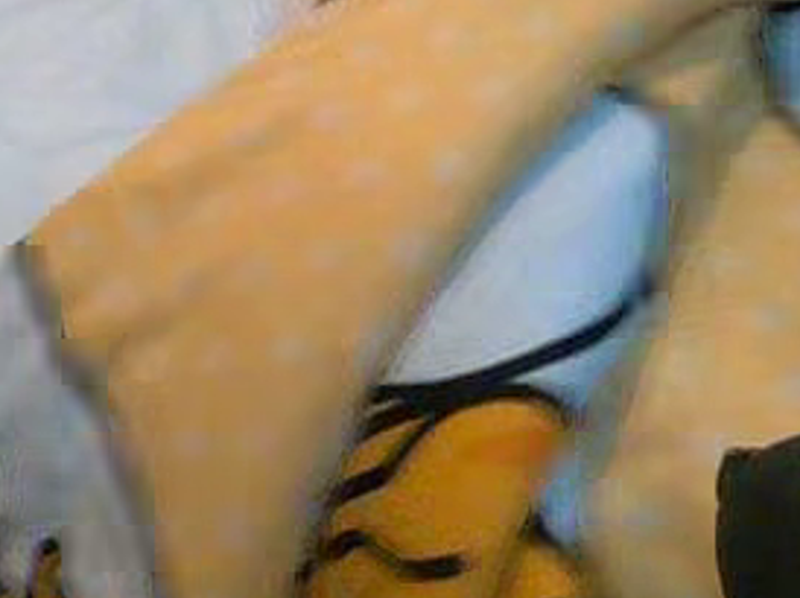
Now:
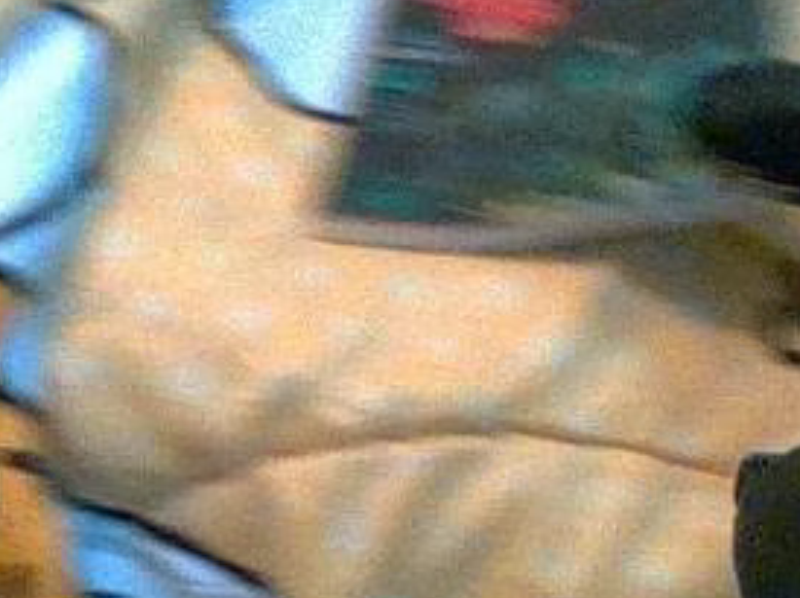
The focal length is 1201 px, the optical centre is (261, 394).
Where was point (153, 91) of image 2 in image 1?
[712, 184]
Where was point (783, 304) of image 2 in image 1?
out of view
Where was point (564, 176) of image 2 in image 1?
out of view
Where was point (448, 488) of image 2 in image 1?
out of view
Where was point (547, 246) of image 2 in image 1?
out of view
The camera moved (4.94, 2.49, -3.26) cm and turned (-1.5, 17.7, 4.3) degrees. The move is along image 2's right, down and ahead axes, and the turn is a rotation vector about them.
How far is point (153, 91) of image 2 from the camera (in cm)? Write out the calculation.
Same point in image 1: (712, 184)
Lens distortion: small
Without the rotation = (712, 184) rotated by (1.5, -17.7, -4.3) degrees = (306, 147)
Shift in x = 306 - 153 = 153 px
Pixels from centre = 306 - 261 = 45 px
Depth = (focal length * move right - pixels from centre * move ahead) / shift = (1201 * 4.94 - 45 * (-3.26)) / 153 = (5932.94 - (-146.7)) / 153 = 6079.64 / 153 = 39.7 cm
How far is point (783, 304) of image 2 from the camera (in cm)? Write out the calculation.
Same point in image 1: out of view, so can't triangulate
Depth ≈ 34.7 cm
